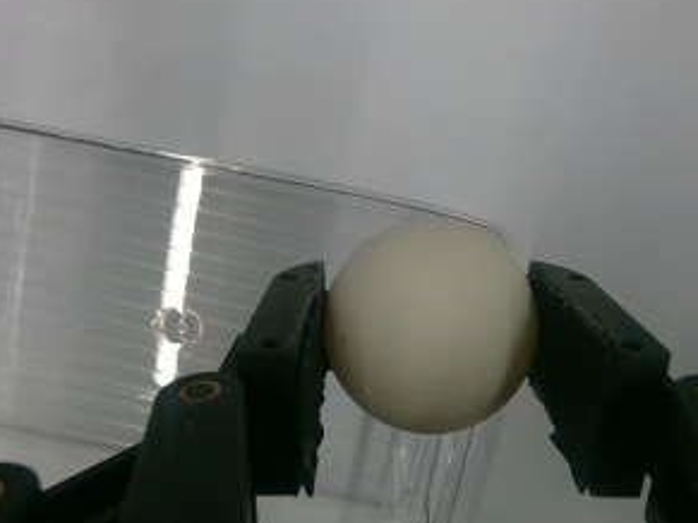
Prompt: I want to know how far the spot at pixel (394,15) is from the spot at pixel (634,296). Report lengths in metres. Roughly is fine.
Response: Roughly 0.17 metres in a straight line.

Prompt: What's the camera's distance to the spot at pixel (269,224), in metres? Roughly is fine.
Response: The spot at pixel (269,224) sits about 0.25 metres away.

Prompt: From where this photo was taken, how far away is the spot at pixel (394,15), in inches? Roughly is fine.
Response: It's roughly 9 inches from the lens.

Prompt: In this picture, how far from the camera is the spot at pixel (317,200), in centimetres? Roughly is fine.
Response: It's roughly 25 centimetres from the lens.

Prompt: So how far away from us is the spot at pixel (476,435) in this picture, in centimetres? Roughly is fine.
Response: Close to 26 centimetres.

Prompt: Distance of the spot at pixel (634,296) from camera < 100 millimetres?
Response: No

